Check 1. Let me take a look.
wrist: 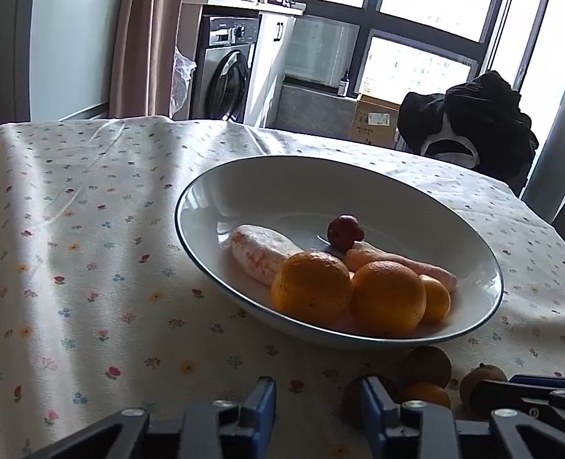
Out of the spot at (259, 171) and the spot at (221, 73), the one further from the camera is the spot at (221, 73).
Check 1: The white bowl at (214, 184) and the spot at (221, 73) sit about 157.1 cm from each other.
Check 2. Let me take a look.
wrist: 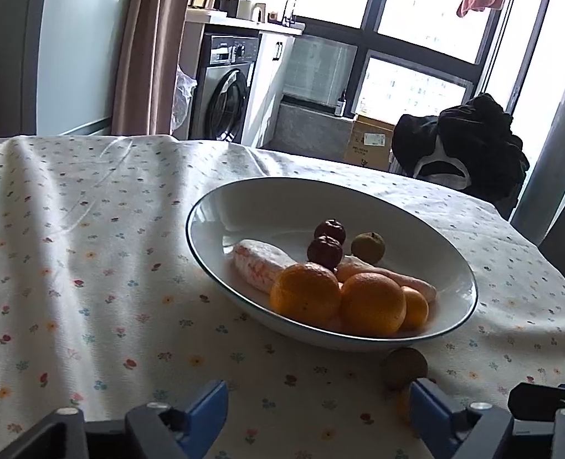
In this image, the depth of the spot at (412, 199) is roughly 50.5 cm.
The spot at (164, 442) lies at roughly 7.5 cm from the camera.
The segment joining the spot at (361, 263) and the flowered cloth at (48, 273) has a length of 21.0 cm.
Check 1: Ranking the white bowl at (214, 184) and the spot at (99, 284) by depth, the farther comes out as the white bowl at (214, 184).
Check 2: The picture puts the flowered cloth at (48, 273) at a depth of 22.8 cm.
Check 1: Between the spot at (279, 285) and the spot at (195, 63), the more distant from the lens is the spot at (195, 63).
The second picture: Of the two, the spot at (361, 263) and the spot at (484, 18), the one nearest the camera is the spot at (361, 263).
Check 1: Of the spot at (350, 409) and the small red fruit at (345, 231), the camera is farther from the small red fruit at (345, 231).
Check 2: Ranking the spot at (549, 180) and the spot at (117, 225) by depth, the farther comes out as the spot at (549, 180).
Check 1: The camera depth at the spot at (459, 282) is 25.0 cm.
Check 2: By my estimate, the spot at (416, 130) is 121.6 cm from the camera.
